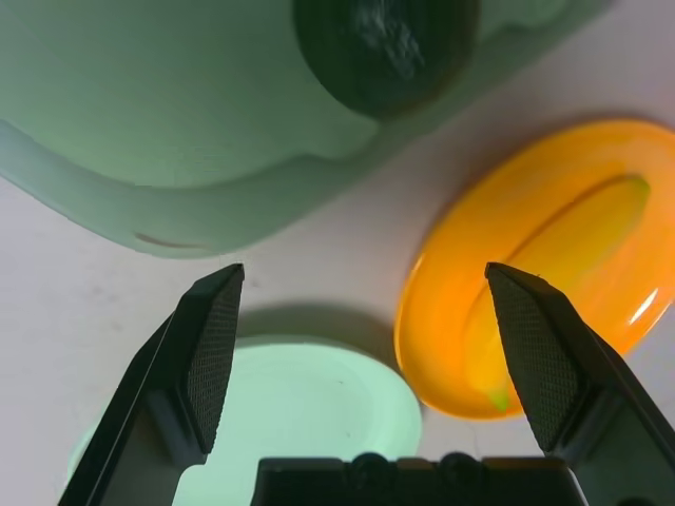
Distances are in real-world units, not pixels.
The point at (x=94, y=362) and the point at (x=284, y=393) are 10.2 cm apart.
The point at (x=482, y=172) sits 20.6 cm from the camera.
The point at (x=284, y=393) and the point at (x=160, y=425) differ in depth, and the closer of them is the point at (x=160, y=425).
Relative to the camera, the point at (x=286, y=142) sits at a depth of 17.8 cm.
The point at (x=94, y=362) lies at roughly 20.7 cm from the camera.
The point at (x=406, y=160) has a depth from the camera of 19.4 cm.
